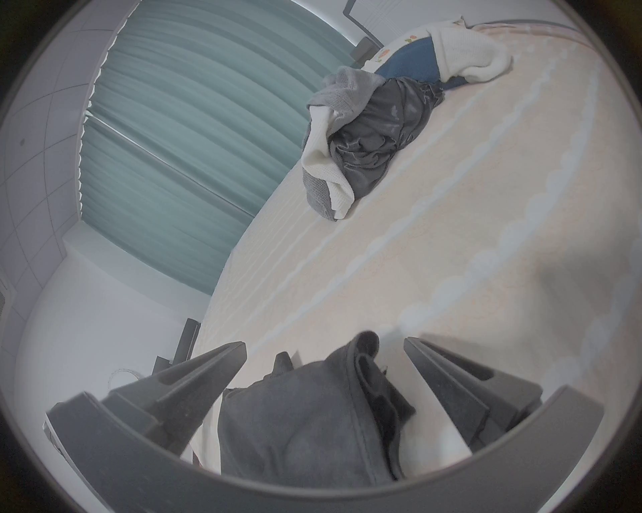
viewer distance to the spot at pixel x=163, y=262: 1805 millimeters
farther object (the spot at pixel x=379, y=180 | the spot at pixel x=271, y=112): the spot at pixel x=271, y=112
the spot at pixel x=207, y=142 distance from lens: 1116 millimeters
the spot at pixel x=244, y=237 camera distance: 1172 millimeters
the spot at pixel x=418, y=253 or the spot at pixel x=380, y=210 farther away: the spot at pixel x=380, y=210
